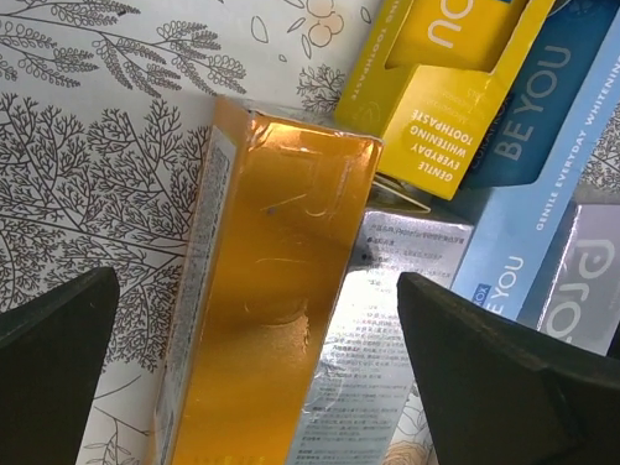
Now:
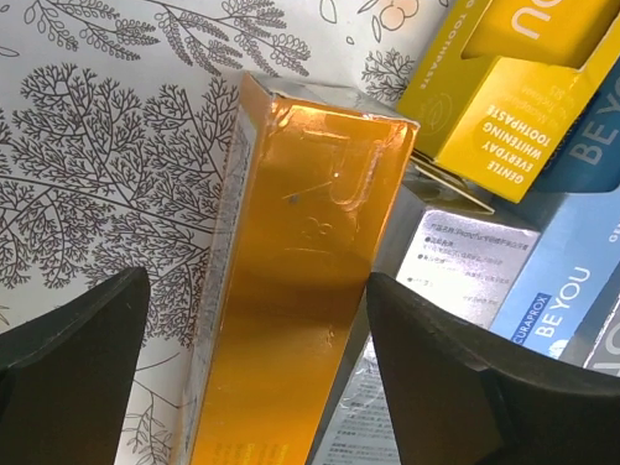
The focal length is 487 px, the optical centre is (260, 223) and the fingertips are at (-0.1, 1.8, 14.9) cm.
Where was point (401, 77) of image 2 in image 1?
[334, 90]
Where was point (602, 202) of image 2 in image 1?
[525, 193]
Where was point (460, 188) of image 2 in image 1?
[398, 190]
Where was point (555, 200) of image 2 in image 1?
[483, 195]
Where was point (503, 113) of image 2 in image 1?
[426, 116]
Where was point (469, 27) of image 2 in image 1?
[390, 40]
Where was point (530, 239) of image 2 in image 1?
[465, 233]
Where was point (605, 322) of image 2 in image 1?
[543, 307]
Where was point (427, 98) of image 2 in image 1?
[358, 107]
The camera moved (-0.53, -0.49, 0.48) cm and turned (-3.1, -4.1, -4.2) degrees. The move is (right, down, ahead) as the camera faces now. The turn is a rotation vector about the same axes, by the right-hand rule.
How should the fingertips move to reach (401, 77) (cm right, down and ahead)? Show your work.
In image 1: (334, 90)
Lens distortion: small
With the camera's turn undone = (334, 90) rotated by (3.1, 4.1, 4.2) degrees = (382, 66)
Parallax in x = 382 - 401 = -19 px
Pixels from centre = 382 - 260 = 122 px
Depth = (focal length · move right - pixels from centre · move ahead) / parallax = (487 · (-0.53) - 122 · 0.48) / (-19) = (-258.11 - 58.56) / (-19) = -316.67 / (-19) = 16.7 cm
Right of the camera = (x - centre x) · depth / focal length = (401 - 260) · 16.7 / 487 = 4.8 cm
Down from the camera = (y - centre y) · depth / focal length = (77 - 223) · 16.7 / 487 = -5.0 cm
From the fingertips = (right, down, depth) - fingertips = (4.8, -5.0, 16.7) - (-0.1, 1.8, 14.9) = (4.9, -6.8, 1.8) cm
Between the fingers? no
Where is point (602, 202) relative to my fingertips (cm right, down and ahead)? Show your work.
In image 1: (525, 193)
Lens distortion: small
With the camera's turn undone = (525, 193) rotated by (3.1, 4.1, 4.2) degrees = (576, 186)
Parallax in x = 576 - 602 = -26 px
Pixels from centre = 576 - 260 = 316 px
Depth = (focal length · move right - pixels from centre · move ahead) / parallax = (487 · (-0.53) - 316 · 0.48) / (-26) = (-258.11 - 151.68) / (-26) = -409.79 / (-26) = 15.8 cm
Right of the camera ≈ 11.3 cm
Down from the camera ≈ -0.7 cm
From the fingertips = (right, down, depth) - fingertips = (11.3, -0.7, 15.8) - (-0.1, 1.8, 14.9) = (11.4, -2.5, 0.9) cm
Between the fingers? no
